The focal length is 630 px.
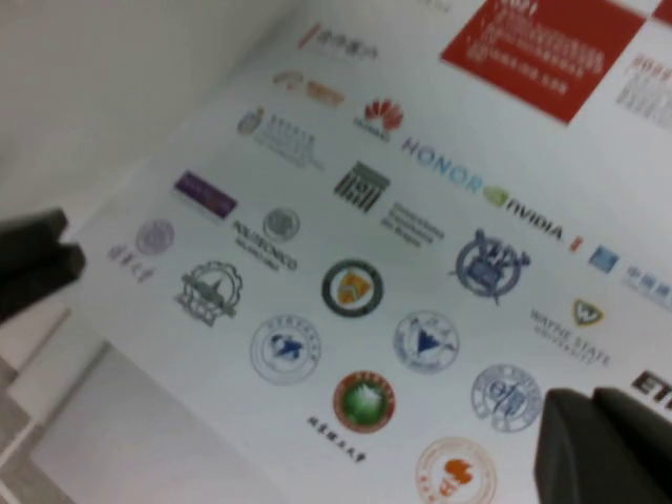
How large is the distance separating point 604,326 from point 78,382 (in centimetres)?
16.1

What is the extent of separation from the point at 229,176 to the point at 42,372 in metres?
0.088

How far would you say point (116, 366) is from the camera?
203mm

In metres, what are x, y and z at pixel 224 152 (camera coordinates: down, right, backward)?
(-0.039, -0.038, -0.219)

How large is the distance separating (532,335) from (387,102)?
0.294 ft

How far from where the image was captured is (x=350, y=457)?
17.5cm

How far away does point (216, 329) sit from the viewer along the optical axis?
19.0 centimetres

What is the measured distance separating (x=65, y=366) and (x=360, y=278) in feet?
0.332

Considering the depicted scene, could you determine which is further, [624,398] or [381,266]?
[381,266]

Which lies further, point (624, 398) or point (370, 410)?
point (370, 410)

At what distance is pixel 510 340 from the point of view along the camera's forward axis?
0.589 feet

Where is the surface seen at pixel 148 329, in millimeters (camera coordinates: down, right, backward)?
(19, -57, -196)

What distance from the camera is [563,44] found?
21.1cm

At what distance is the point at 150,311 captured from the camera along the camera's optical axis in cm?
19.8

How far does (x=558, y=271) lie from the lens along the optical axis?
0.606 feet

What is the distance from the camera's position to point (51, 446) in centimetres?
20.0

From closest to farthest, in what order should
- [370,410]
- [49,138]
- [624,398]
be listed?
[624,398], [370,410], [49,138]
